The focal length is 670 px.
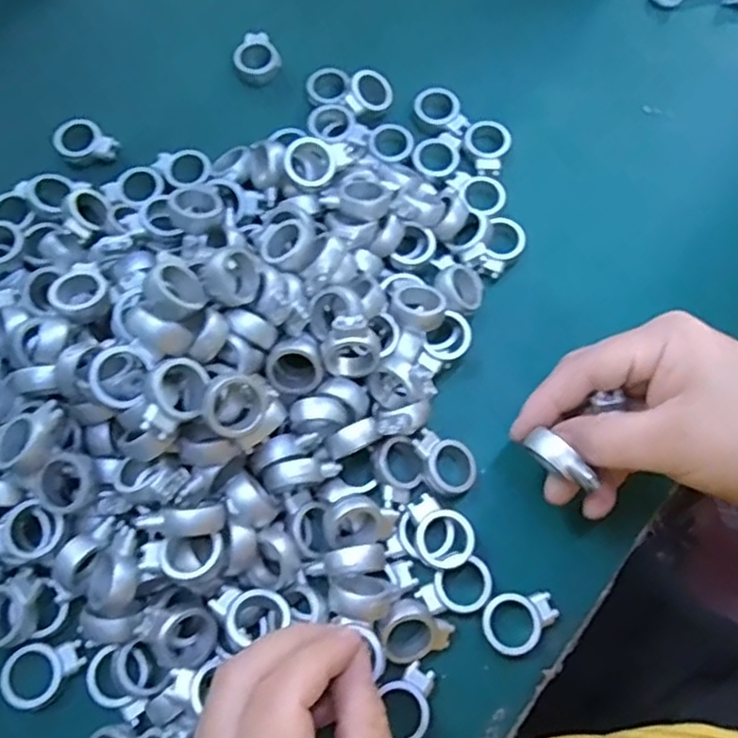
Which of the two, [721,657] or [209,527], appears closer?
[209,527]

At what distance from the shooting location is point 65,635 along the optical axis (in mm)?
299

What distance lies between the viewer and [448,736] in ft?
0.956

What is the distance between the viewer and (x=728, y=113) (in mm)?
409

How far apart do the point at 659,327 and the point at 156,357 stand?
20.4cm

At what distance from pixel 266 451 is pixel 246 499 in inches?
0.98

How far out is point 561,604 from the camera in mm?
314

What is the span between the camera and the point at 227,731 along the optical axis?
22.2 centimetres

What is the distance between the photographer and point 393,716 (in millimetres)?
284

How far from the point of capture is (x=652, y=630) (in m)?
0.425

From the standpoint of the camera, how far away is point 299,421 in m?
0.301

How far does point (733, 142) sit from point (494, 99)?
14.6 centimetres

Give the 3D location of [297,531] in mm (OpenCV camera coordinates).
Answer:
(-32, 72, 296)

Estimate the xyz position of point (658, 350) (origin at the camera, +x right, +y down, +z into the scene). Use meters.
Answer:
(0.115, -0.007, 0.266)

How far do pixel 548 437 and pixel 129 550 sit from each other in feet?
0.590

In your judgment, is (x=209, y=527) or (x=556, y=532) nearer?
(x=209, y=527)

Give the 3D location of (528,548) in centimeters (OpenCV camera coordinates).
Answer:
(7.7, 8.7, 32.3)

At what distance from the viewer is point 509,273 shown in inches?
14.33

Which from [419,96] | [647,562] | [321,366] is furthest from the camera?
[647,562]

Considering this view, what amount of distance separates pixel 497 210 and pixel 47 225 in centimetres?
24.5

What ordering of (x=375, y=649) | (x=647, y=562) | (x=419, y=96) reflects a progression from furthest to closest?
1. (x=647, y=562)
2. (x=419, y=96)
3. (x=375, y=649)

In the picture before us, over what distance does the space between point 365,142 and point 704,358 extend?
21.6 centimetres
